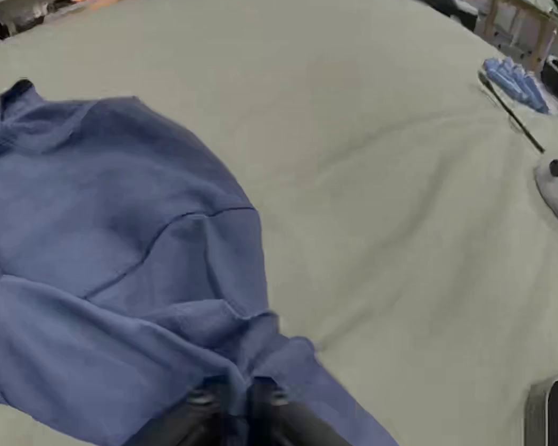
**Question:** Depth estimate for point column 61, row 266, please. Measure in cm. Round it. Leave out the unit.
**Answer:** 10

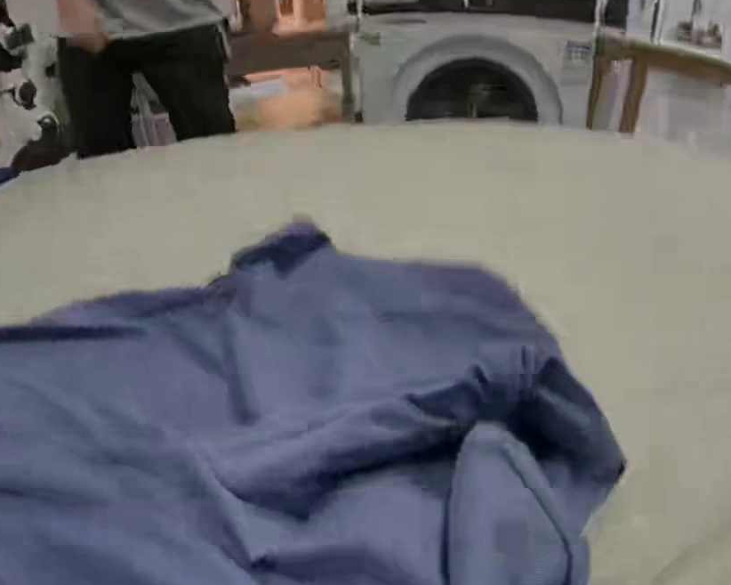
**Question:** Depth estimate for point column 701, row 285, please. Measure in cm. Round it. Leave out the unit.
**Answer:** 38

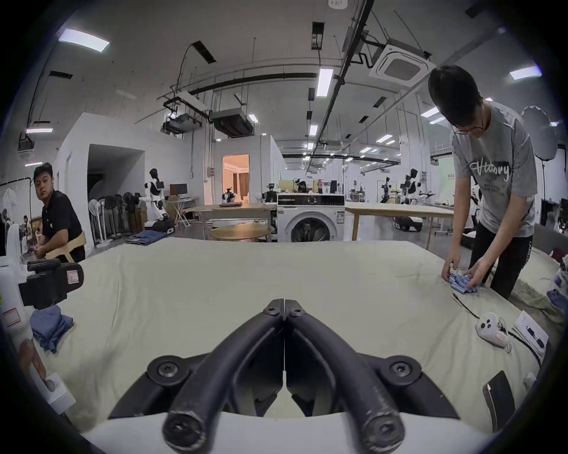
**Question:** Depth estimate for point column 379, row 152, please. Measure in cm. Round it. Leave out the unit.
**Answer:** 679

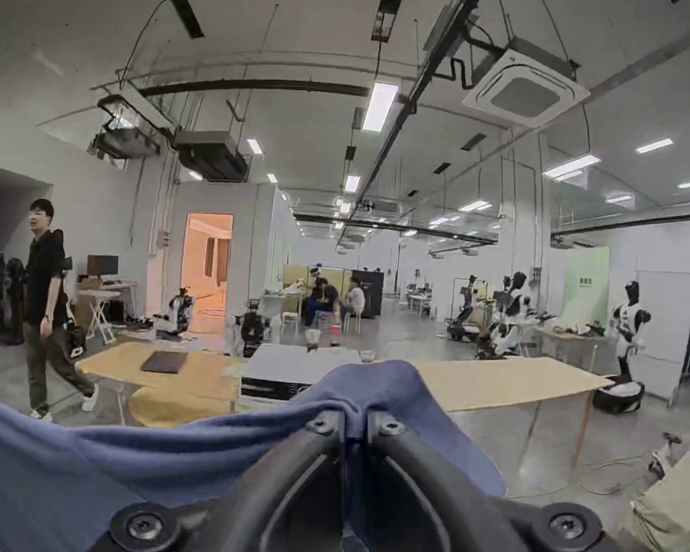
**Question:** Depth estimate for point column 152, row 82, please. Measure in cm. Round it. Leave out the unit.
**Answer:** 327

